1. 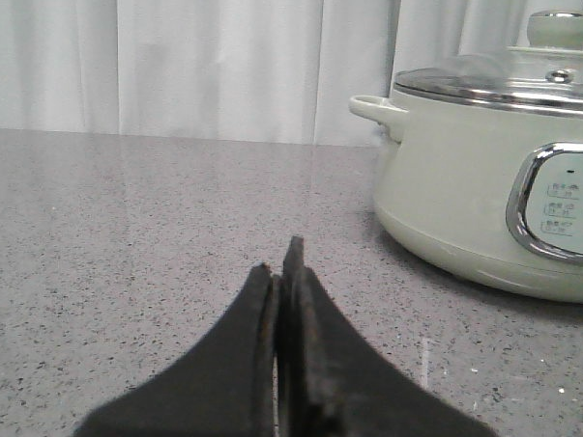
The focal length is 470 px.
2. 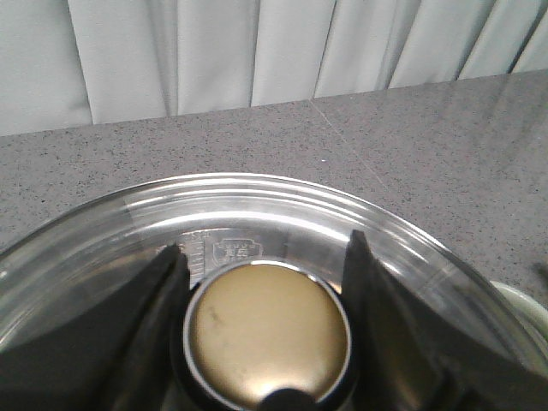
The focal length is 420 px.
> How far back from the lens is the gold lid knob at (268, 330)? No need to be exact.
96 millimeters
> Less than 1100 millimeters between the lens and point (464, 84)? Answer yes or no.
yes
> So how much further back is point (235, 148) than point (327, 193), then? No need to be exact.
264 millimeters
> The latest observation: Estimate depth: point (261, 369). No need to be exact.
88 millimeters
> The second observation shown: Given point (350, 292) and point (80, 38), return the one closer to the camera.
point (350, 292)
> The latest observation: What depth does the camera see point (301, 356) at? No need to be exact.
91 millimeters
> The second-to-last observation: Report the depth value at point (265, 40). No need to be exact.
721 millimeters
